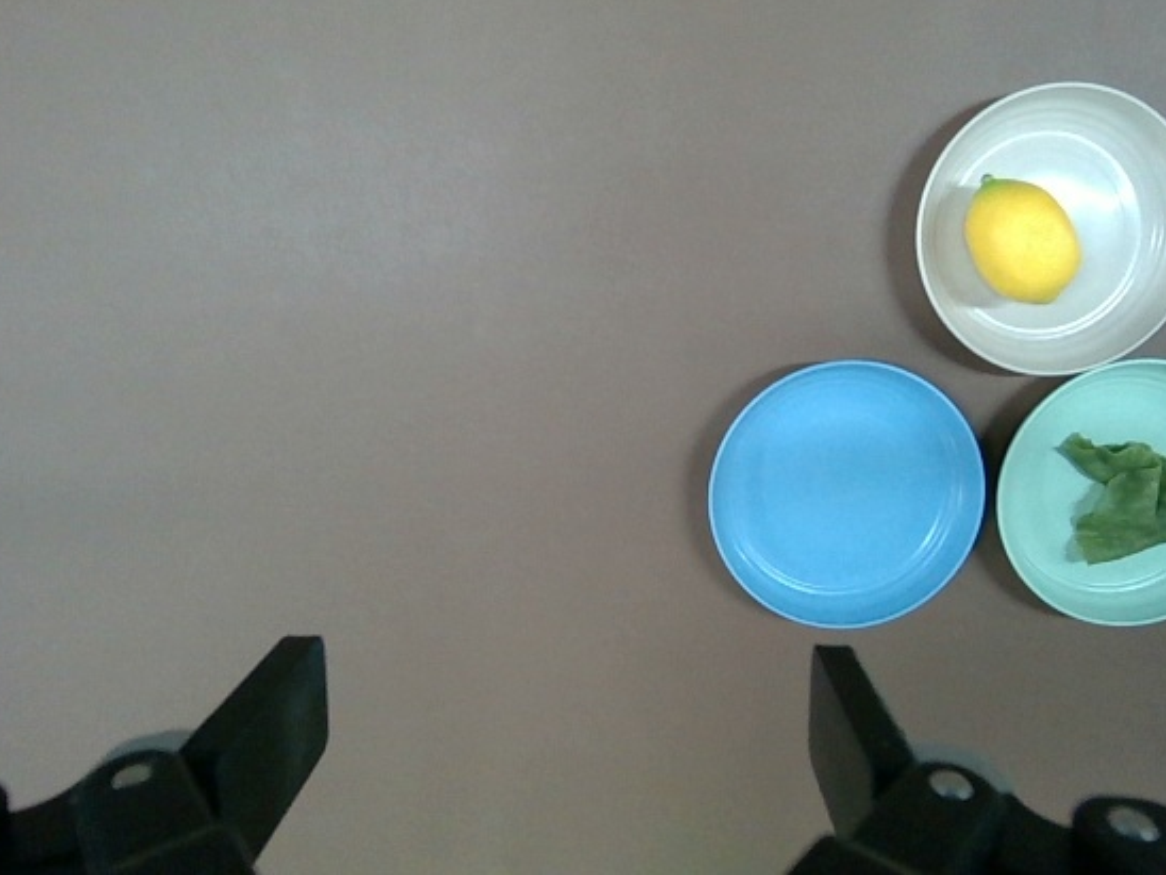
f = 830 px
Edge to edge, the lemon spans 3.3 in.
